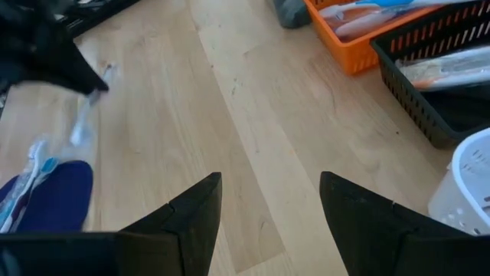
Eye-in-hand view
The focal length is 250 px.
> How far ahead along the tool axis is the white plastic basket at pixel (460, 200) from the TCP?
0.011 meters.
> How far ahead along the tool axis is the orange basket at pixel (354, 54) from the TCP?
0.147 meters.
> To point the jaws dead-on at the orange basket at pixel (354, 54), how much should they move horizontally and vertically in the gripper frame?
Right 0.090 meters / up 0.049 meters.
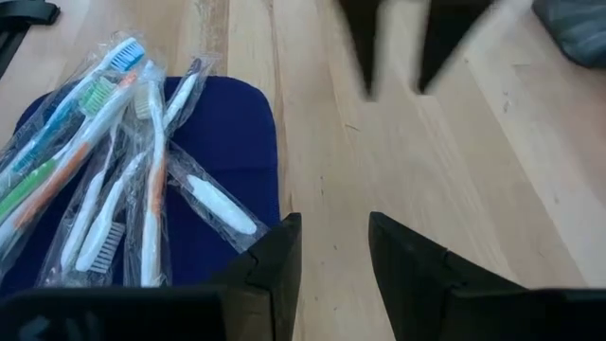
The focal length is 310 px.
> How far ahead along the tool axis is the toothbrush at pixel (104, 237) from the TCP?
0.057 meters.
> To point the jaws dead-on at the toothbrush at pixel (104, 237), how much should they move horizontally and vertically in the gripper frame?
Left 0.127 meters / down 0.042 meters.
